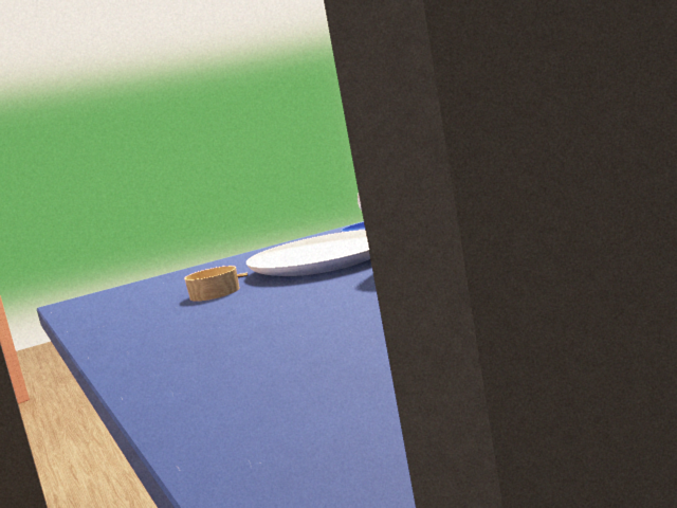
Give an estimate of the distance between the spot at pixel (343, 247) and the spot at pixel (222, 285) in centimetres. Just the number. 22.9
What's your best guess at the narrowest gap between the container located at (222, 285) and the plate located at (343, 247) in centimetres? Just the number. 2.3
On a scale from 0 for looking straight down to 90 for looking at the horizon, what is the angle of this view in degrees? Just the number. 80
